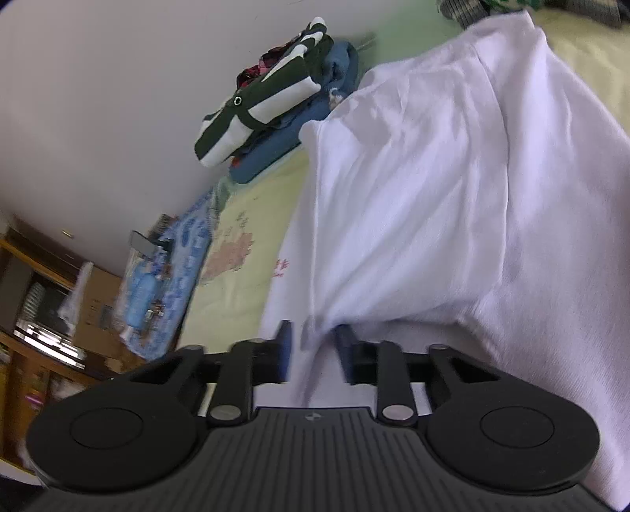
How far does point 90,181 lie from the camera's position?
0.82 metres

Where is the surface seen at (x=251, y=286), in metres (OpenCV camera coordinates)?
(-0.063, 0.029, 0.278)

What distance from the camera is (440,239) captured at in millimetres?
131

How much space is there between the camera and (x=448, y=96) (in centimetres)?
16.2

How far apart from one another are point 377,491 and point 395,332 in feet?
0.35

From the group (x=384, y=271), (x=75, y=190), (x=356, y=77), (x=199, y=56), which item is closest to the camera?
(x=384, y=271)

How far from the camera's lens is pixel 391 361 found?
0.261 ft

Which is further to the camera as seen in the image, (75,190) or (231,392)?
(75,190)

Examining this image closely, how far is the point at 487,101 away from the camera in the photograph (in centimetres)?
14.1

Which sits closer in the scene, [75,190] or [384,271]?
[384,271]

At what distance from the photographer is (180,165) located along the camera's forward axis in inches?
28.88

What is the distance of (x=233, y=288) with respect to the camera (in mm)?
308

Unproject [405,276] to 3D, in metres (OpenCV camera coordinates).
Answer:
(0.043, 0.009, 0.138)

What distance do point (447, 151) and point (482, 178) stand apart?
3.2cm

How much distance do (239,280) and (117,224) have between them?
1129mm

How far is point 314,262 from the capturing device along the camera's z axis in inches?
7.17

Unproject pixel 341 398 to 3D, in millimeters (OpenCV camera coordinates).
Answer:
(12, 72, 135)

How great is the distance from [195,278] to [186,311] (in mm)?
68

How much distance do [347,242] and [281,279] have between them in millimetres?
72

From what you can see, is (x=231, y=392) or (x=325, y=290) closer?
(x=231, y=392)

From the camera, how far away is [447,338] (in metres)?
0.12

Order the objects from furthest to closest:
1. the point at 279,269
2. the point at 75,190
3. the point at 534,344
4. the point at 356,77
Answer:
the point at 75,190 → the point at 356,77 → the point at 279,269 → the point at 534,344

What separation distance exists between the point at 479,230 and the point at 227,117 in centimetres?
32.5
